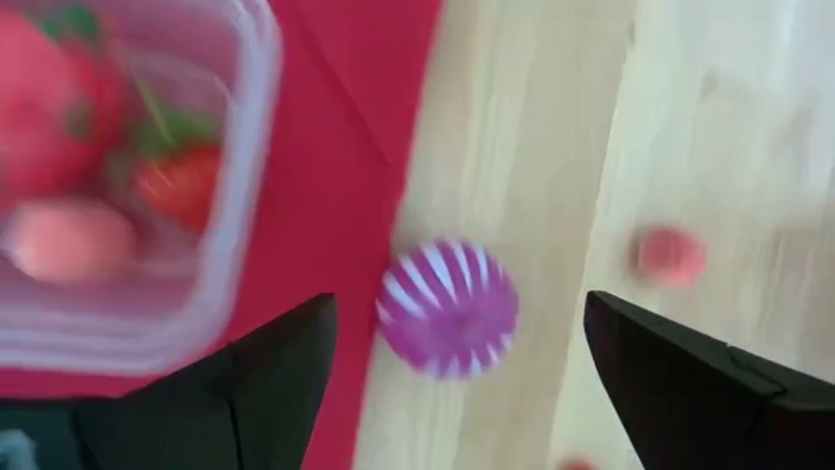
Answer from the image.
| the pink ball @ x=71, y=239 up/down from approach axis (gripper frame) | up by 0.9 centimetres |
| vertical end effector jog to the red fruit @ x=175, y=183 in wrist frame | up by 2.4 centimetres |
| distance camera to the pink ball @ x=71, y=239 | 13.1 centimetres |
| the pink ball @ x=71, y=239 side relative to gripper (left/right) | left |
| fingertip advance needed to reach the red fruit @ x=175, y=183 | 3.9 centimetres |
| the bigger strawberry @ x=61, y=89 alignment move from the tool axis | left by 11.4 centimetres; up by 5.3 centimetres |
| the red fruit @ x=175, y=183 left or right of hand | left |
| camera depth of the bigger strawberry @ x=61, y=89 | 12.1 centimetres |
